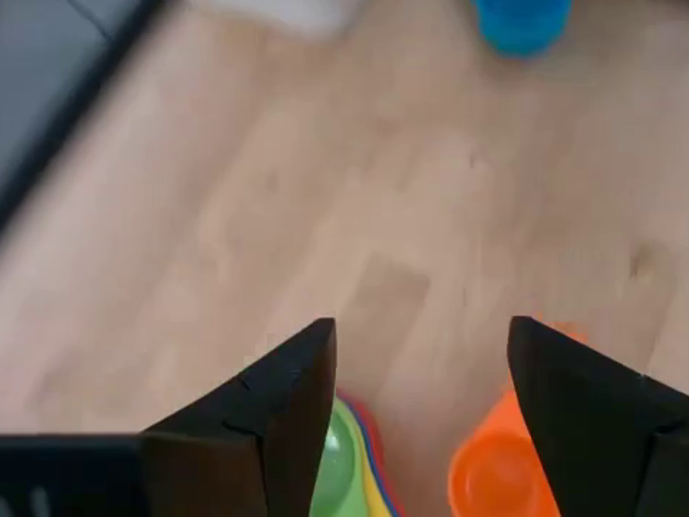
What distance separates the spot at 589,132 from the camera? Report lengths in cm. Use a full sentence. Relative to the camera, the spot at 589,132 sits at a depth of 30.9 cm.
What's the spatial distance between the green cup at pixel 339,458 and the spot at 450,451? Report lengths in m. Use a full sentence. A string stretched from the green cup at pixel 339,458 to the spot at 450,451 would measure 0.078 m.
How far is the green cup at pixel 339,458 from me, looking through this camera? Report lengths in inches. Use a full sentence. From where the picture was taken, the green cup at pixel 339,458 is about 9.1 in away.
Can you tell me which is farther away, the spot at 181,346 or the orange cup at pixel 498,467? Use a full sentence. Between the spot at 181,346 and the orange cup at pixel 498,467, the greater distance from the camera belongs to the spot at 181,346.
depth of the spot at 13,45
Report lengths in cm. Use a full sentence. From the viewpoint of this photo, the spot at 13,45 is 50.1 cm away.
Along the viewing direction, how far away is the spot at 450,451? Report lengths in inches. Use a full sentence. The camera sees the spot at 450,451 at a depth of 10.7 in.
